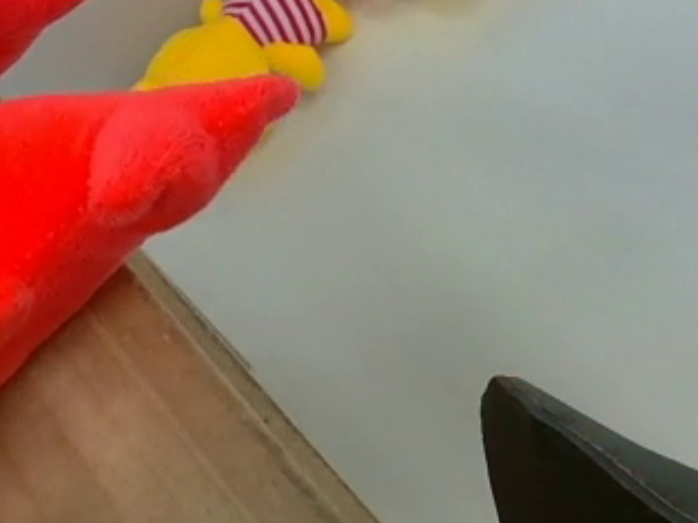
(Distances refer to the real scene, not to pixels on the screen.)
how far between pixel (216, 202) and pixel (548, 240)
27.0 centimeters
Which of the two, pixel (690, 484) or pixel (437, 89), is further from the camera?
pixel (437, 89)
closer to camera: pixel (216, 202) or pixel (12, 510)?
pixel (12, 510)
what's the real distance pixel (437, 89) to pixel (12, 510)
60.0 centimeters
What's the straight distance from pixel (621, 43) over to pixel (411, 384)?
31.7 centimeters
camera to pixel (621, 43) distance pls
71.1 centimeters
